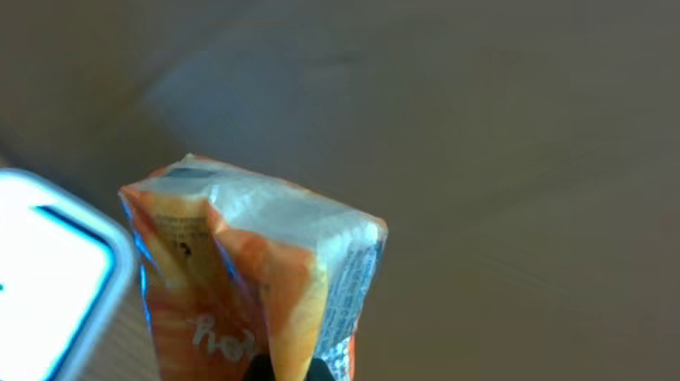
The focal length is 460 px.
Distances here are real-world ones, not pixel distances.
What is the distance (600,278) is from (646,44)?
0.368 feet

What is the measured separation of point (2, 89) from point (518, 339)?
0.341 m

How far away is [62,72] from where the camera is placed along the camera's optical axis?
242 millimetres

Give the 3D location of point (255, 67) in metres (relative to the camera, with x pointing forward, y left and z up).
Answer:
(0.211, 0.039, 0.057)

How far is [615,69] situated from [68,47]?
25.1 centimetres

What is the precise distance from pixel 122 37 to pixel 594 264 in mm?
254

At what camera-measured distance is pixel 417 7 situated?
0.594 feet

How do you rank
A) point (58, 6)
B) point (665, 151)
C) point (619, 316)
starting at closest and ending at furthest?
1. point (665, 151)
2. point (58, 6)
3. point (619, 316)

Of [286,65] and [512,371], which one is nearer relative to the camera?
[286,65]

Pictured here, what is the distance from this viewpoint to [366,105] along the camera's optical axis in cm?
20.9

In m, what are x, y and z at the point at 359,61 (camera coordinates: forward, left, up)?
(0.198, -0.008, 0.054)

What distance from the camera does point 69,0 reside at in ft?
0.707

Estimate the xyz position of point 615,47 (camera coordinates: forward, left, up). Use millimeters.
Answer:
(174, -97, 50)

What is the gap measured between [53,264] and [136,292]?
0.400 ft

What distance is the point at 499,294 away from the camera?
0.830 ft

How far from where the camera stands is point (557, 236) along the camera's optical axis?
8.79 inches

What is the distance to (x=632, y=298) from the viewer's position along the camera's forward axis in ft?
0.763

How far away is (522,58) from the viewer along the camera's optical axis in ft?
0.599

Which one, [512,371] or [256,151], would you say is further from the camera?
[512,371]

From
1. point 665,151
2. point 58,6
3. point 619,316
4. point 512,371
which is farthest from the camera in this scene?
point 512,371

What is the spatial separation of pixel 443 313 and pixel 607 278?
86mm

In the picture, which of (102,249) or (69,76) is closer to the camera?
(102,249)

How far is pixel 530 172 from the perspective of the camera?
0.208m
